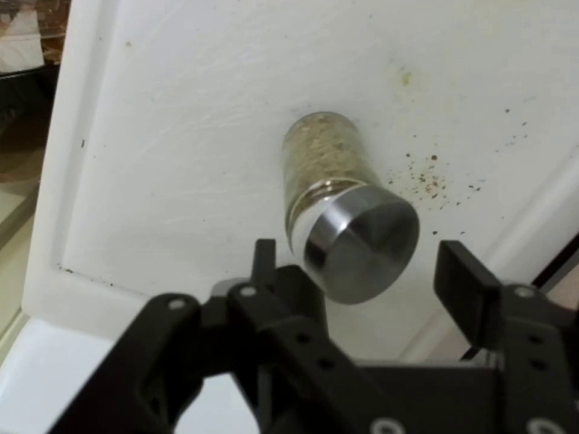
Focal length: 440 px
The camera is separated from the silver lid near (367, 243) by 15.3 cm.
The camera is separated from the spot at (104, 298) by 29.8 cm.
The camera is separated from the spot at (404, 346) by 32.8 cm.
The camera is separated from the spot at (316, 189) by 16.4 cm.
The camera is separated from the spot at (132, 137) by 23.6 cm.
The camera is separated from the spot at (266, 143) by 23.8 cm.
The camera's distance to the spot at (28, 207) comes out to 52.3 cm.
